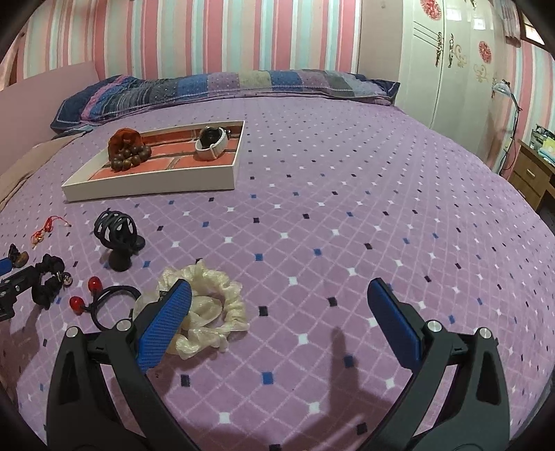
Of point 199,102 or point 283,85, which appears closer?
point 199,102

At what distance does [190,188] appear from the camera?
269mm

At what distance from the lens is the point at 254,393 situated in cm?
9.9

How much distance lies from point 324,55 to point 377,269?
1.859 meters

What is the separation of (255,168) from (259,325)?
0.816 ft

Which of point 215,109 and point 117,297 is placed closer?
point 117,297

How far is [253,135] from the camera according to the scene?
0.455 m

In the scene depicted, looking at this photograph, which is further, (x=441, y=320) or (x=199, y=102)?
(x=199, y=102)

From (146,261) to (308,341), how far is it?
16.0cm

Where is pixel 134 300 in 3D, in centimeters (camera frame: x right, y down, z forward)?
(-11.9, 6.7, 14.2)

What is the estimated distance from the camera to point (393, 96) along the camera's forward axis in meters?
1.069

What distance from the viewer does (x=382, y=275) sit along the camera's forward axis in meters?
0.172

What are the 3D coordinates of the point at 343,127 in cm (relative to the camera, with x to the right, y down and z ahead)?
(19.0, -26.7, 55.2)

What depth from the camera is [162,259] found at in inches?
7.07

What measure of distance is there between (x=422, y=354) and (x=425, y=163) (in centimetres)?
49.1

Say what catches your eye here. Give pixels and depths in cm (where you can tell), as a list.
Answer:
- bedspread (347, 207): 25.3 cm
- bead tie (101, 300)
- cream scrunchie (204, 312): 13.5 cm

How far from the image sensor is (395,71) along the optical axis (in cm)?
98.8

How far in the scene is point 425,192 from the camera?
295 mm
